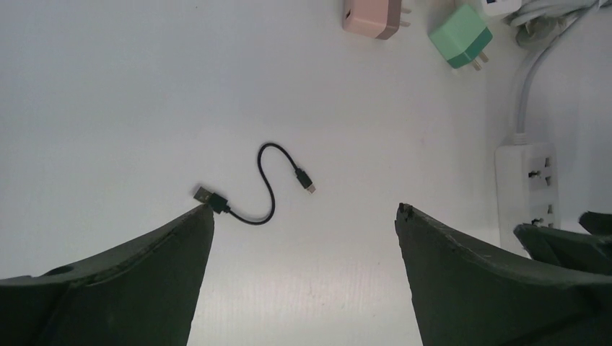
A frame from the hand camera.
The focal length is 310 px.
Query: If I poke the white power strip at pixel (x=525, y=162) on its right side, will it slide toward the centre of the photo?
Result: yes
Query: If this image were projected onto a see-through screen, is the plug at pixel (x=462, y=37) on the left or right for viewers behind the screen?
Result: left
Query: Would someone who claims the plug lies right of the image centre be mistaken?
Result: no
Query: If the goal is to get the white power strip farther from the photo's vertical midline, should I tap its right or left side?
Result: left
